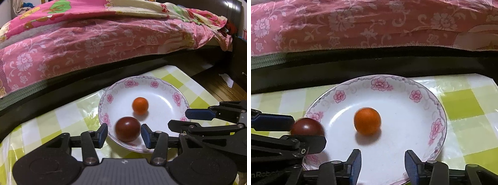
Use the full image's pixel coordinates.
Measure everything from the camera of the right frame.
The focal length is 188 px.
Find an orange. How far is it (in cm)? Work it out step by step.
Position in the image: (367, 121)
Edges: (367, 107), (367, 136)
Span in the image = 136 − 107 = 29 px
Real span ≈ 3.7 cm
Depth = focal length × real span ÷ span in the image = 188 × 3.7 ÷ 29 = 24.0 cm
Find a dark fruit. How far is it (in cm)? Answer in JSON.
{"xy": [307, 127], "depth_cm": 18.3}
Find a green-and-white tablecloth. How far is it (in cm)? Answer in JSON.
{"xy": [478, 112], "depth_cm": 24.5}
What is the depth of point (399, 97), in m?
0.270
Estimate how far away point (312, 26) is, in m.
0.273
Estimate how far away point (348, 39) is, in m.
0.291
